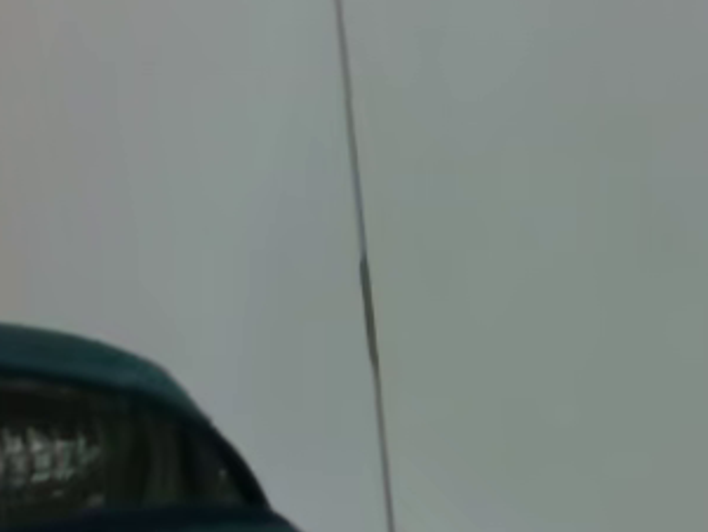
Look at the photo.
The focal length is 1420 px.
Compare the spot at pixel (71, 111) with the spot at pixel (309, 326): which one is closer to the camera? spot at pixel (309, 326)
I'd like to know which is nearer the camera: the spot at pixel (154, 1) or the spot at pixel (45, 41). spot at pixel (154, 1)
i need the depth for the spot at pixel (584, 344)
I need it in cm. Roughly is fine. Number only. 44
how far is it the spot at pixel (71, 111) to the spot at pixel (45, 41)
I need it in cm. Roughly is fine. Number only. 4
